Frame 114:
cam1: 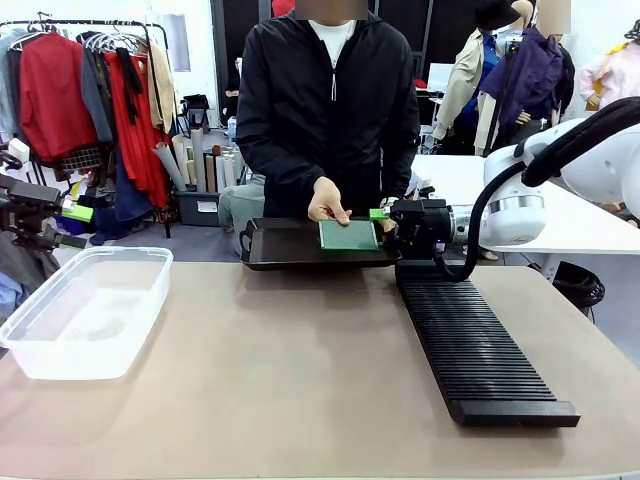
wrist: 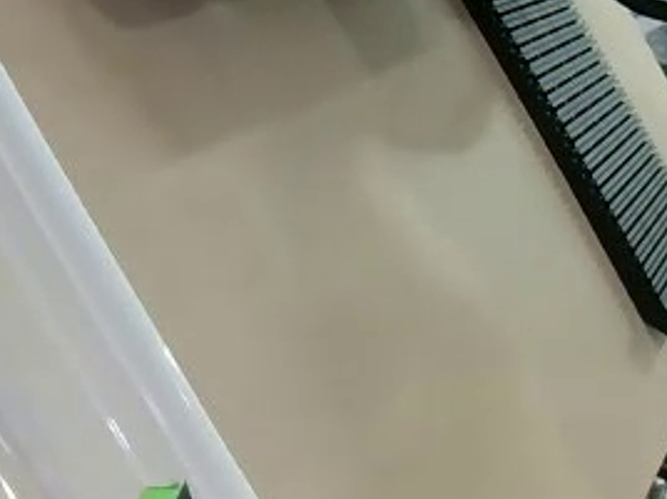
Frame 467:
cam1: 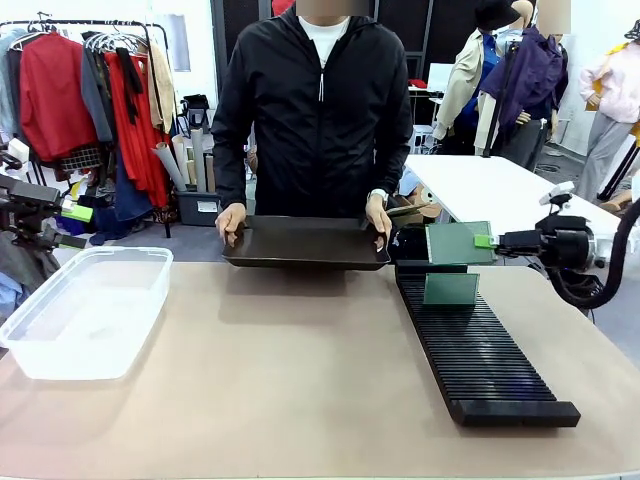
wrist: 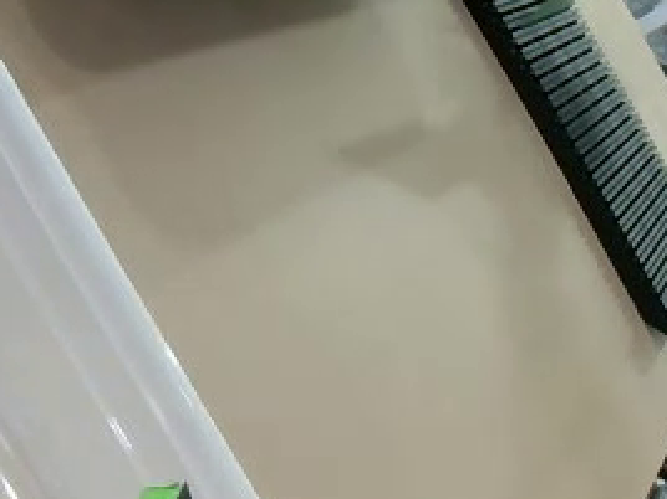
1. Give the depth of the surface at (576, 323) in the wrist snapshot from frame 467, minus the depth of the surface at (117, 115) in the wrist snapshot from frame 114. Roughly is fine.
25 centimeters
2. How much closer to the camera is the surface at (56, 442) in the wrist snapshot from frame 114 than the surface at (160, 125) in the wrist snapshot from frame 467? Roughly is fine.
13 centimeters
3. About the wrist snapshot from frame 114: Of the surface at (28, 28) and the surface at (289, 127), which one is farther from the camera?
the surface at (289, 127)
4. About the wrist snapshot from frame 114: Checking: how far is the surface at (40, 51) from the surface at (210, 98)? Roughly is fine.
approximately 11 centimeters
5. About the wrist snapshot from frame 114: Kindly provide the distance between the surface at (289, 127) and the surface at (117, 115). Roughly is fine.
approximately 13 centimeters
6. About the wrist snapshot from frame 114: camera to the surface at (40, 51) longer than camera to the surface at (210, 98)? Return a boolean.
false
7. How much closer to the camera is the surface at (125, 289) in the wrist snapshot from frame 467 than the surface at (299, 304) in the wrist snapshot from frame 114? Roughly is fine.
20 centimeters
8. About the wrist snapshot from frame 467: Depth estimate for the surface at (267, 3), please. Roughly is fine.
approximately 57 centimeters
